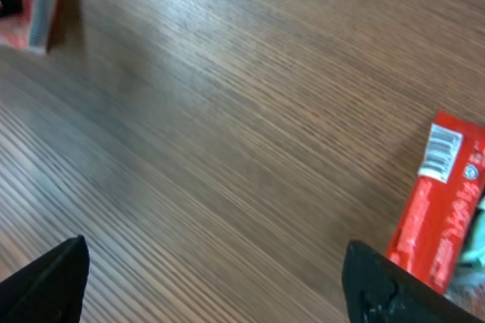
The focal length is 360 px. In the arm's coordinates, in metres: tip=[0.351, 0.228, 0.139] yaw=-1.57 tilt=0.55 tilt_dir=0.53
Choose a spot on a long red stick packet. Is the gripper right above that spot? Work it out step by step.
Long red stick packet: at (464, 148)
Where the gripper would land: (283, 186)
Gap right in the image ≈ 0.099 m
Gap up in the image ≈ 0.026 m
Image right, in the arm's axes = (cos(yaw), sin(yaw)) = (cos(-1.57), sin(-1.57)) = (0.001, -1.000)
Image up, in the arm's axes = (-sin(yaw), cos(yaw)) = (1.000, 0.001)
Move = gap right * image right + gap up * image up = 0.099 * (0.001, -1.000) + 0.026 * (1.000, 0.001) = (0.026, -0.099) m
Target = tip + move = (0.351, 0.228) + (0.026, -0.099) = (0.377, 0.129) m
Length of the move = sqrt(0.026^2 + (-0.099)^2) = 0.102 m
Lined up (within 0.02 m)? 0.102 >= 0.02, so no
